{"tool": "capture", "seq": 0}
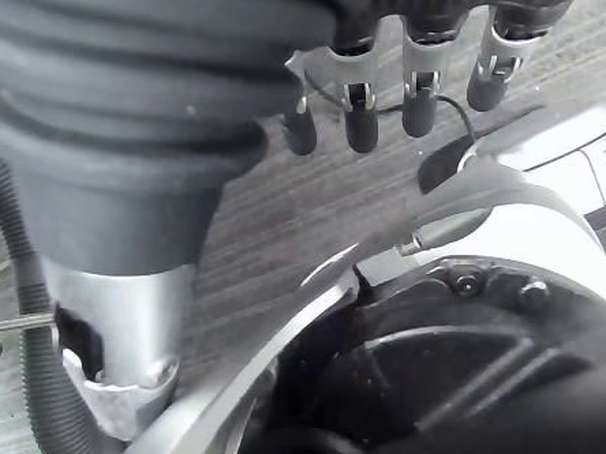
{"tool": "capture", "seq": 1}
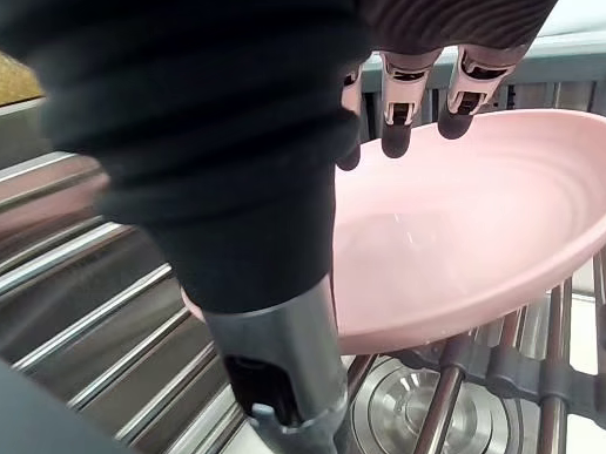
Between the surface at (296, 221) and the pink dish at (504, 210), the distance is 163 millimeters.
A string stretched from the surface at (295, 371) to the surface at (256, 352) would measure 8 millimeters.
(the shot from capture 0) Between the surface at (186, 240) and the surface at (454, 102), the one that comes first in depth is the surface at (186, 240).
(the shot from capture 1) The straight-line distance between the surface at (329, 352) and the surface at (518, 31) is 80 millimeters.
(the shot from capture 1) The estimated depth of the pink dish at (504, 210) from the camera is 180 millimeters.
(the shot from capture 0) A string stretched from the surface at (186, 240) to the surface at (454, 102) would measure 628 millimeters.
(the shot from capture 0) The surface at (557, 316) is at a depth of 59 millimeters.
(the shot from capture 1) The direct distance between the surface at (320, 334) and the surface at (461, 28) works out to 70 millimeters.
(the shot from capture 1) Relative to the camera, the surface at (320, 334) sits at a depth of 67 millimeters.
